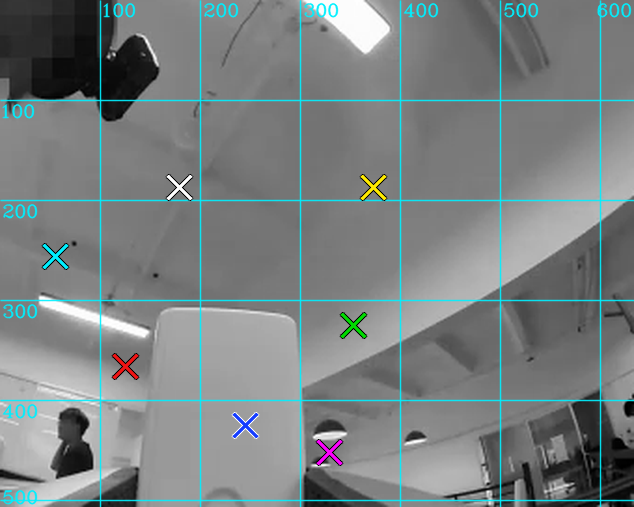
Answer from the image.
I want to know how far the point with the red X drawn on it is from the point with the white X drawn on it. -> 2.77 m
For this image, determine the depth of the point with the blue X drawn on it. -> 0.08 m
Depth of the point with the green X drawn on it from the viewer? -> 2.40 m
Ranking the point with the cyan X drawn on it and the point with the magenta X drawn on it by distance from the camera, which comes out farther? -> the point with the magenta X drawn on it
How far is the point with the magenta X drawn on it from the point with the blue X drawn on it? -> 8.66 m
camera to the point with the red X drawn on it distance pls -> 3.24 m
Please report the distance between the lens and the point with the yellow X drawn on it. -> 3.01 m
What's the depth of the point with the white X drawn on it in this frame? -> 2.68 m
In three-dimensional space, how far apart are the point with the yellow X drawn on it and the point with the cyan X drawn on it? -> 3.71 m
